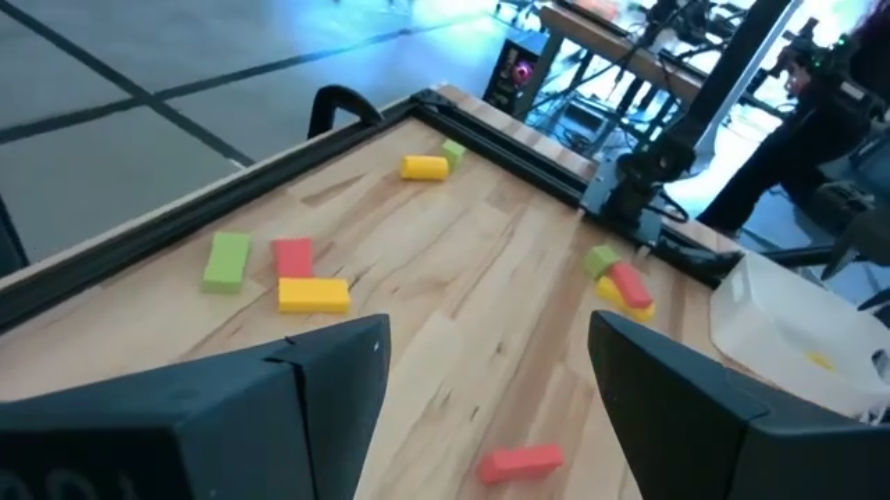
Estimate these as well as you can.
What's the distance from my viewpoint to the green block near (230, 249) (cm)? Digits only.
40.5
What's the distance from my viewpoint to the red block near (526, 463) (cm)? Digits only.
34.0
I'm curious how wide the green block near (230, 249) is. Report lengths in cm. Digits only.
3.1
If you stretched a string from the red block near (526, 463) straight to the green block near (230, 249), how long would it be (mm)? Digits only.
310
